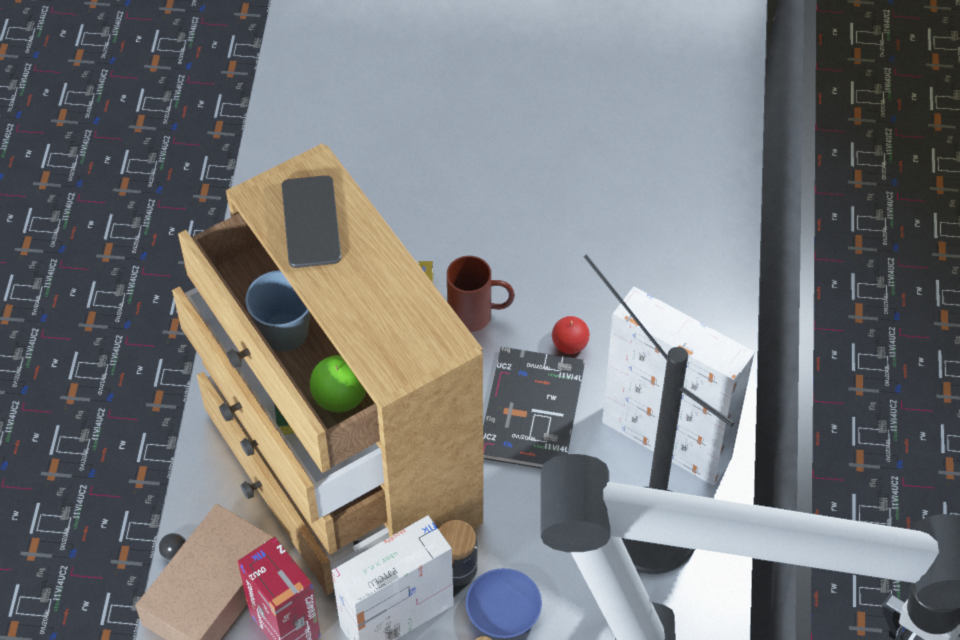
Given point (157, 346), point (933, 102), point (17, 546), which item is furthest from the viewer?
point (933, 102)

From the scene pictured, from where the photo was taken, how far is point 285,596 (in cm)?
270.6

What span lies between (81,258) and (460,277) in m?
1.421

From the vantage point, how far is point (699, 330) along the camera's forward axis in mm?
2789

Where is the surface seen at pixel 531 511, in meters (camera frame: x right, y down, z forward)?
(0.078, 0.289, 2.975)

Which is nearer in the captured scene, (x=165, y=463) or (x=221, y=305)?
(x=221, y=305)

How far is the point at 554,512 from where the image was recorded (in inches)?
89.40

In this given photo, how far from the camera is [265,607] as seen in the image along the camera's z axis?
9.017ft

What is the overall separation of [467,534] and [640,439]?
0.346m

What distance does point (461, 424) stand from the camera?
2683 mm

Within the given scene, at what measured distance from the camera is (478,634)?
9.399 feet

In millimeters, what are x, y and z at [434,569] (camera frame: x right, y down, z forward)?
(-64, 348, 2756)

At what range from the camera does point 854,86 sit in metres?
4.546

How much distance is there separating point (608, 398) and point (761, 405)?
0.466 metres

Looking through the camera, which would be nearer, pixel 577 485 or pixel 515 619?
pixel 577 485

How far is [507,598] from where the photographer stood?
2892 millimetres

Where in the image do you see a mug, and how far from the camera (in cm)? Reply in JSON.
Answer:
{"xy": [474, 291], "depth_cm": 306.1}

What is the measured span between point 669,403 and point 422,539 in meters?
0.403
